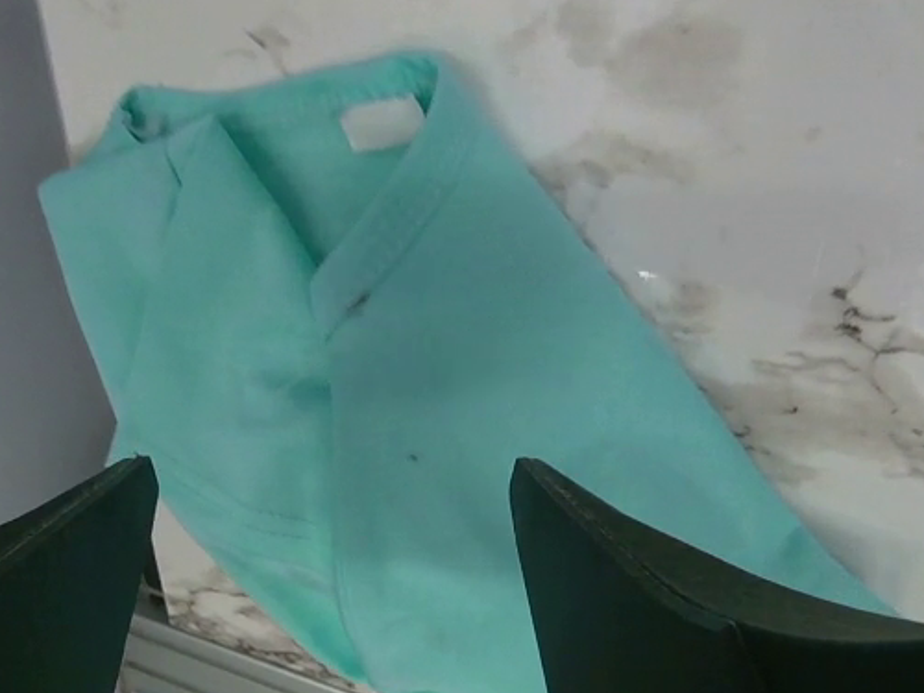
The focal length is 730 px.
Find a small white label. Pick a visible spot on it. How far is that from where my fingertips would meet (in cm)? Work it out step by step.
Where the fingertips would meet: at (326, 473), depth ≈ 14.9 cm
Small white label: at (383, 124), depth ≈ 20.9 cm
Forward = object depth - fingertip depth = 20.9 - 14.9 = 6.0 cm
Right of the fingertips ≈ 1.4 cm
Down from the fingertips ≈ -9.3 cm
Straight-line distance = √(forward² + right² + down²) = √(6.0² + 1.4² + (-9.3)²) = 11.2 cm
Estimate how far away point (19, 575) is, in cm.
9.1
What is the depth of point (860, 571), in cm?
21.1
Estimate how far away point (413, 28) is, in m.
0.193
